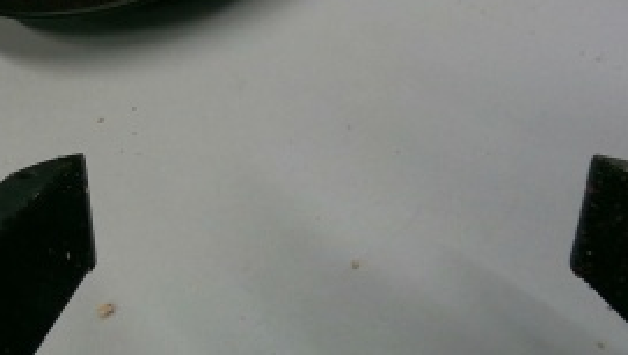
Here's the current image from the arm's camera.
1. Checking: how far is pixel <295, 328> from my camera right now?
12.8 cm
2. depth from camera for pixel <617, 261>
8.4 cm
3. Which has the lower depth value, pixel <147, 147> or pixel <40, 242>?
pixel <40, 242>
